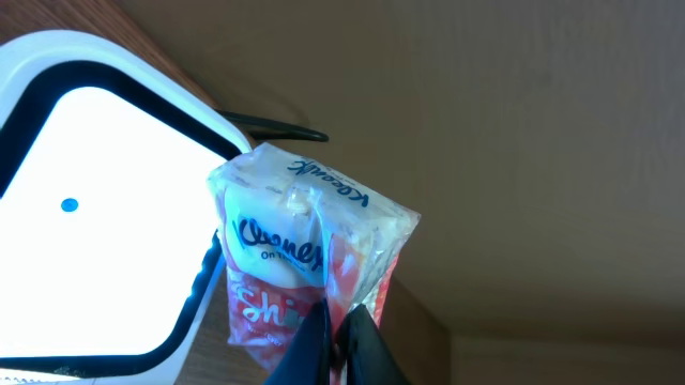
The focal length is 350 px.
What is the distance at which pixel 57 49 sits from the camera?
87 millimetres

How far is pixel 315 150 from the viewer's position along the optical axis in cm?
27.5

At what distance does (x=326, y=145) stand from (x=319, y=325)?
0.666 ft

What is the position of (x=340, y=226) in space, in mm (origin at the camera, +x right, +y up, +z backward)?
(0, -8, -85)

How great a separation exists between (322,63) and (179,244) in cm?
13.2

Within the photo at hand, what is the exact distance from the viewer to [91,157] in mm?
96

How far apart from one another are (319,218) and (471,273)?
397 millimetres

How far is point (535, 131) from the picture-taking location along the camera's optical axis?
218 mm

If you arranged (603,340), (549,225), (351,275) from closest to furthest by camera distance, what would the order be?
(351,275) → (549,225) → (603,340)

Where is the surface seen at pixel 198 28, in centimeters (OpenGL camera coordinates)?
(-8.0, 9.3, -19.6)

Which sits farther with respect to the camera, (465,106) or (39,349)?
(465,106)

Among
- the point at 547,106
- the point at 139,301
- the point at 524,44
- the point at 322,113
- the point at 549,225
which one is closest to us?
the point at 139,301

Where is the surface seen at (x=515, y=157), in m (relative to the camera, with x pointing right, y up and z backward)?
(0.124, 0.024, -0.243)

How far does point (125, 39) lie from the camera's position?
0.643 ft

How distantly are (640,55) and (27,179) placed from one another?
247 mm

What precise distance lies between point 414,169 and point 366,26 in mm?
127

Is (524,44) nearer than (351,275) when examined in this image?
No

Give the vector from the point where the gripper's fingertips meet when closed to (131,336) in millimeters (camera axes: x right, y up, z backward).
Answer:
(-68, -13, -18)

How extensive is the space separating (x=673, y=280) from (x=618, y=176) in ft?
0.726

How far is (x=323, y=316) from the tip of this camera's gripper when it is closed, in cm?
1.5

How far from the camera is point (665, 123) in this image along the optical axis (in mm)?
198

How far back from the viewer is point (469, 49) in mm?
179

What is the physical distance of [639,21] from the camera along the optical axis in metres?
0.155

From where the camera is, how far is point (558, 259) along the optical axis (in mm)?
365

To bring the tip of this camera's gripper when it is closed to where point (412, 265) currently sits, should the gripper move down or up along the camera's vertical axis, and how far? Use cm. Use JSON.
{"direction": "down", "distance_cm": 6.1}

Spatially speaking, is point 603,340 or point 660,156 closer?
point 660,156

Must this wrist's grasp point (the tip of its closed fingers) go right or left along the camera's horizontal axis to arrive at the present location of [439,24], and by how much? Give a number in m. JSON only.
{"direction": "right", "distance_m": 0.050}
